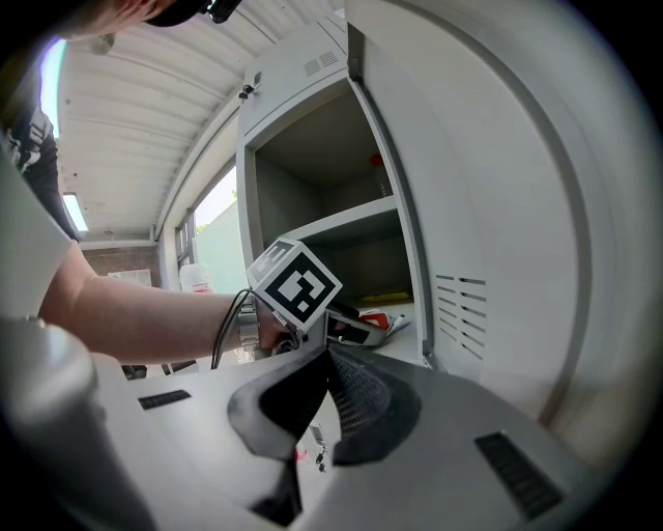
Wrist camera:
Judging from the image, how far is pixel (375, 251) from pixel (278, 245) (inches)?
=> 17.7
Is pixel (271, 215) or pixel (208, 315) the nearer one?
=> pixel (208, 315)
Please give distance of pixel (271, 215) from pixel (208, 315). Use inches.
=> 9.3
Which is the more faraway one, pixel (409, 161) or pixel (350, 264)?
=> pixel (350, 264)
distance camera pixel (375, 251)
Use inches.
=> 22.2
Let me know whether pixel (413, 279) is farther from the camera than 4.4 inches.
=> Yes.
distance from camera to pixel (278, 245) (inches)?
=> 7.0
